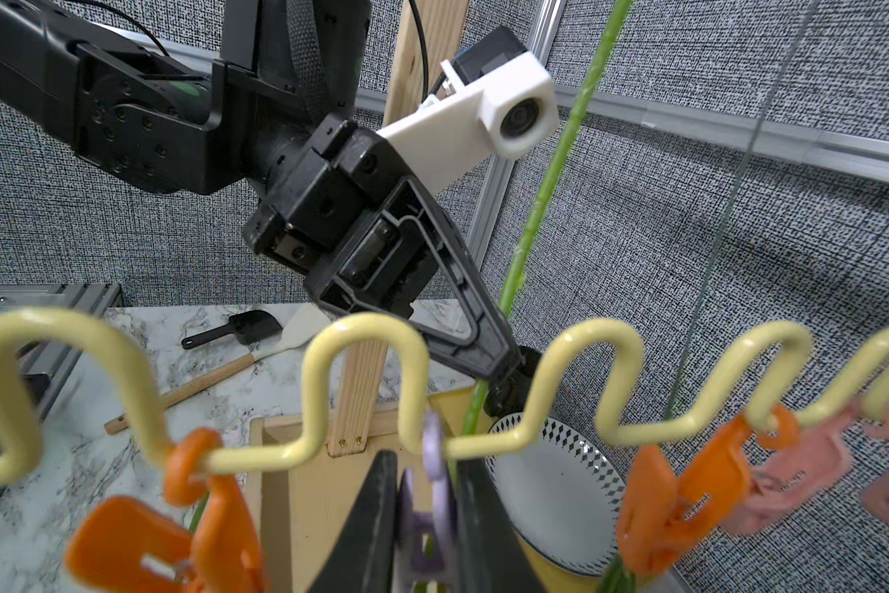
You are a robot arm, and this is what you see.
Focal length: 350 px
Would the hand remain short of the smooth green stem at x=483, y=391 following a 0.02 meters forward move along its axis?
yep
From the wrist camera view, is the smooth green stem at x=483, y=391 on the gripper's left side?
nope
